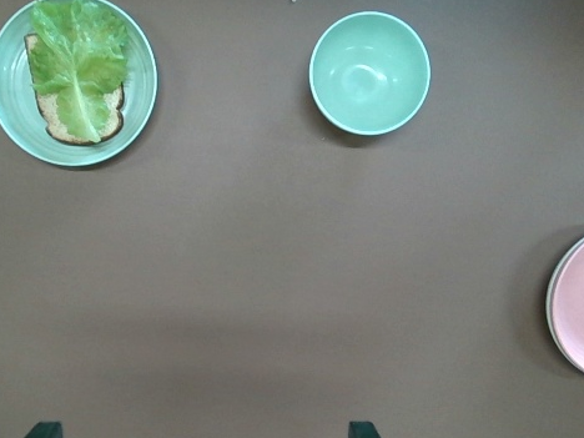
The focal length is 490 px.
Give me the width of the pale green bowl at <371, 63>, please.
Maybe 13.3 centimeters.
